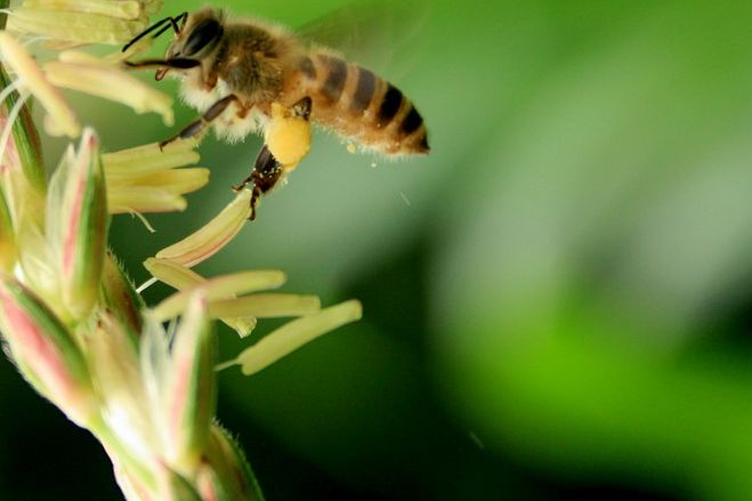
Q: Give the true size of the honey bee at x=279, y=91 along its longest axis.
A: 0.6 in
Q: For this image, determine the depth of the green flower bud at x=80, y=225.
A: 2.5 in
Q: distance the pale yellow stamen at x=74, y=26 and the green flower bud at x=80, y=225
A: 0.5 in
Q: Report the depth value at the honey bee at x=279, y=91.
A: 3.4 in
